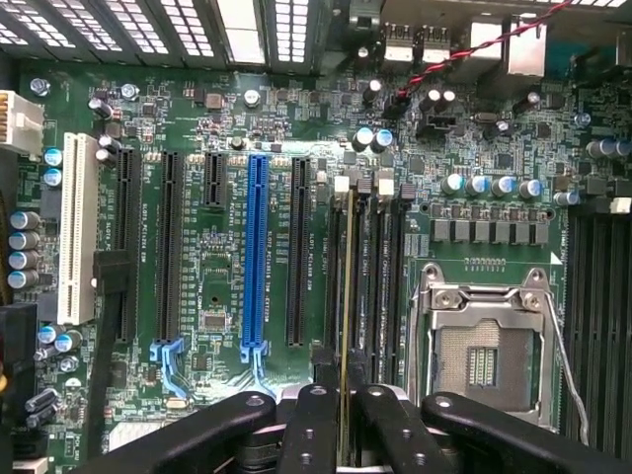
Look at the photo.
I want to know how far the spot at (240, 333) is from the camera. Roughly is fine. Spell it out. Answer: nineteen centimetres
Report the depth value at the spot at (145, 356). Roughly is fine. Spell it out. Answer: nineteen centimetres
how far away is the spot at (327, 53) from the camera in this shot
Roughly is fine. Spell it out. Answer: nineteen centimetres
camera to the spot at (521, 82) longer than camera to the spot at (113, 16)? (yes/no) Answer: yes
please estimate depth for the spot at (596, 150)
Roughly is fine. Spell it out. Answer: twenty centimetres
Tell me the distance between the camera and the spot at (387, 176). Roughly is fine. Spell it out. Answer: nineteen centimetres
